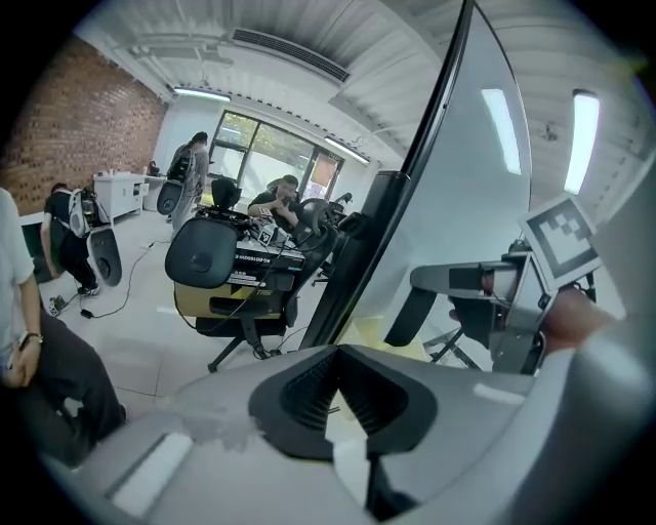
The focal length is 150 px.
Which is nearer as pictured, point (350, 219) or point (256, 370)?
point (256, 370)

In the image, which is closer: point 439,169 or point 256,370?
point 256,370

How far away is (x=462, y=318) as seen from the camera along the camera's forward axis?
0.131m

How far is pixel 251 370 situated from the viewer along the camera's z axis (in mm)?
61

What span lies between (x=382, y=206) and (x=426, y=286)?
10.1 centimetres

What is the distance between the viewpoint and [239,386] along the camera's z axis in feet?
0.156

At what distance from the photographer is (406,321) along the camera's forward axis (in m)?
0.182

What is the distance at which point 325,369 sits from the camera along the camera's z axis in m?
0.083

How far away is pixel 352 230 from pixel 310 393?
14.0cm

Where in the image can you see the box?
[361, 331]

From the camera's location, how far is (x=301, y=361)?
7.5 cm

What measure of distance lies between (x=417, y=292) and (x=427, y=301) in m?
0.021

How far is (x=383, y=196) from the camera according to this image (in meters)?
0.145

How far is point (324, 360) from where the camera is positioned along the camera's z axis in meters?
0.083

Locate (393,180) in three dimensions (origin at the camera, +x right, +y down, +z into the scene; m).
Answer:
(0.063, -0.083, 0.138)

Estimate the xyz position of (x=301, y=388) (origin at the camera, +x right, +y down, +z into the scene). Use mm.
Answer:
(-14, 61, 63)

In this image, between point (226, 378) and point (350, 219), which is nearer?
point (226, 378)
